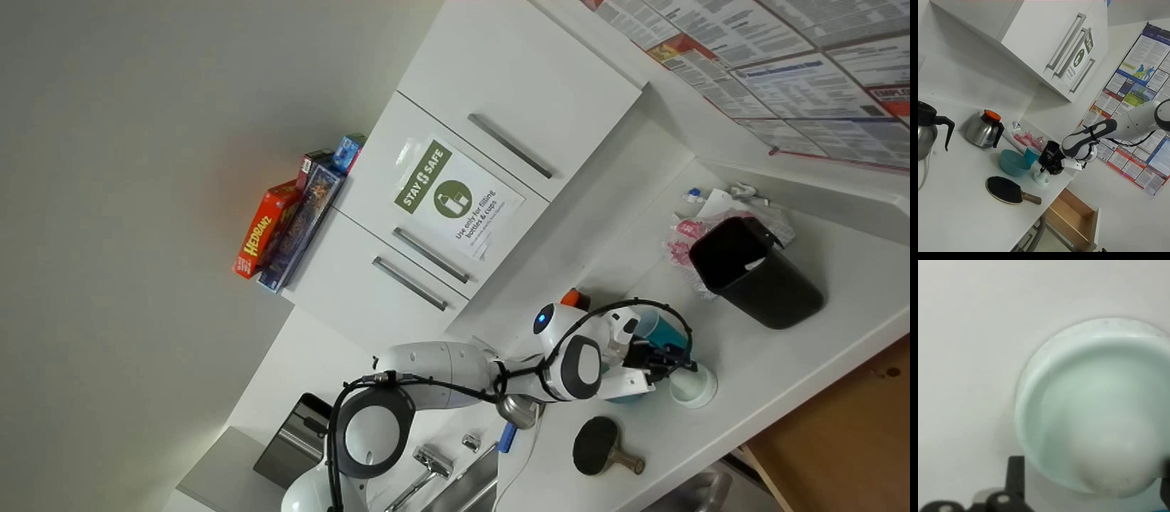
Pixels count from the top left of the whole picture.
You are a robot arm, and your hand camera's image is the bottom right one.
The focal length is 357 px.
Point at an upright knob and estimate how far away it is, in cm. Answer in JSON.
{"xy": [1119, 455], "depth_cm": 15.9}
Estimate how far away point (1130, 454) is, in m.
0.158
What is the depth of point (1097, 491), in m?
0.173
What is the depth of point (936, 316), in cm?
18.6
